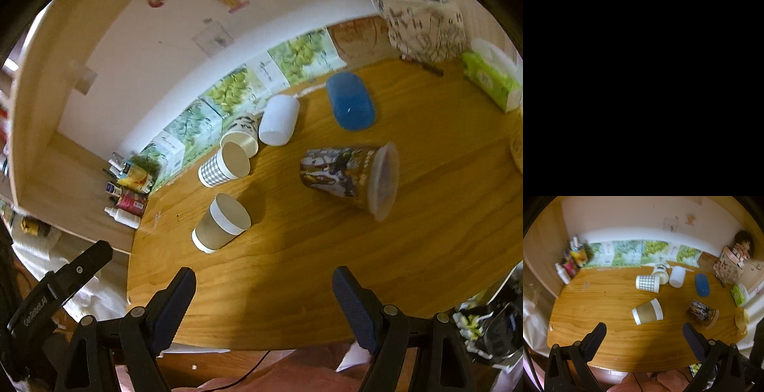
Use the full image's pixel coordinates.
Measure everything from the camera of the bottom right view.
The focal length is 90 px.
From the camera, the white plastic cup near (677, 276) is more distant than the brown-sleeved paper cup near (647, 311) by 91 mm.
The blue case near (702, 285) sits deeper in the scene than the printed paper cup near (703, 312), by 85 mm.
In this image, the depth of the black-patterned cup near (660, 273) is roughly 350 mm.
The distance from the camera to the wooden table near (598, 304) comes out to 325 mm.
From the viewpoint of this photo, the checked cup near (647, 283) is 323 mm away.
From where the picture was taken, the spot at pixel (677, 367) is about 228 mm away.
